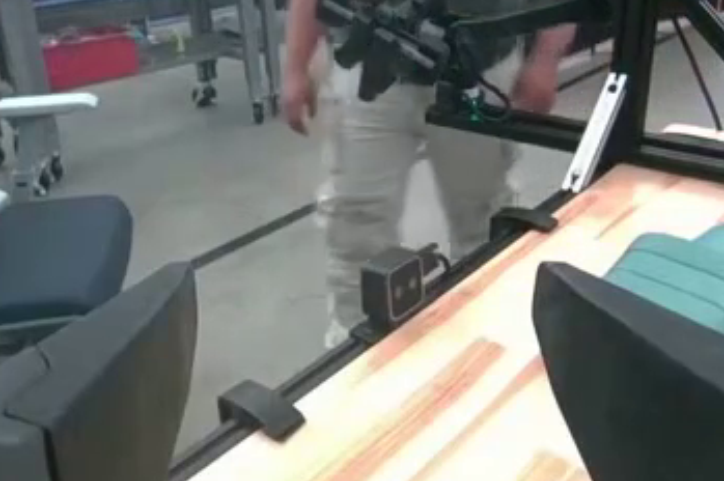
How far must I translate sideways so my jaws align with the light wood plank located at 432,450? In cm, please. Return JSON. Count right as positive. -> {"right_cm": 6.8}
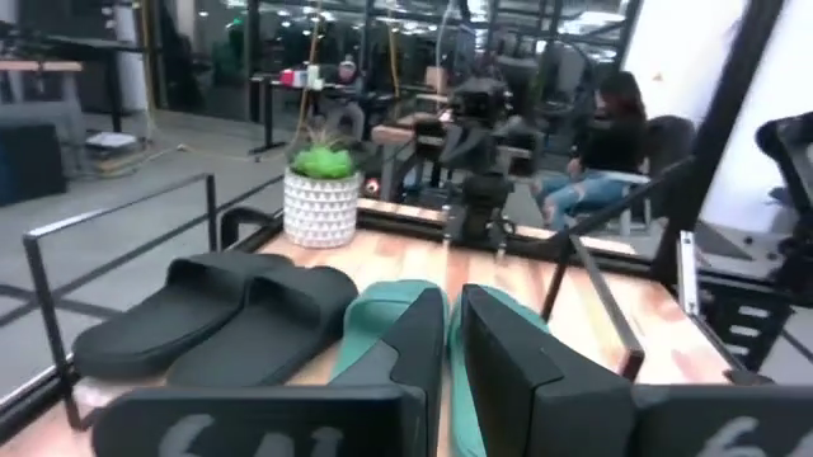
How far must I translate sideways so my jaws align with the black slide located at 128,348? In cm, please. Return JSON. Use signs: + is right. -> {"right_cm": -23.9}
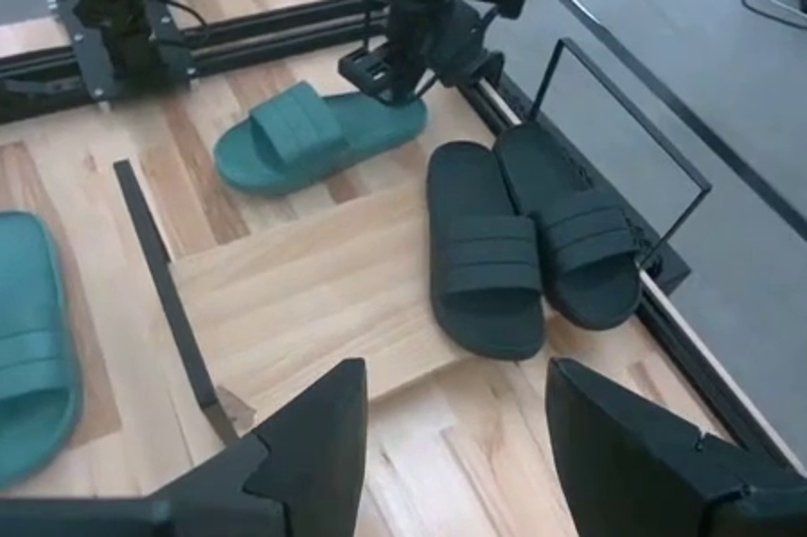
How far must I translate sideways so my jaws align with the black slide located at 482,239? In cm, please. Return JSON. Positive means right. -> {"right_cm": 5.8}
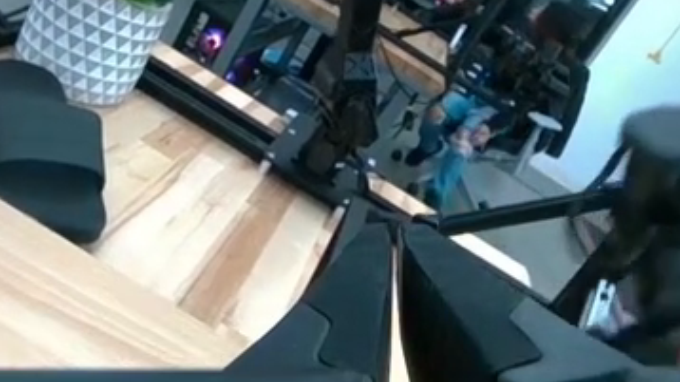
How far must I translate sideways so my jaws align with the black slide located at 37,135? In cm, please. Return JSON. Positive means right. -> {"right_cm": -24.0}
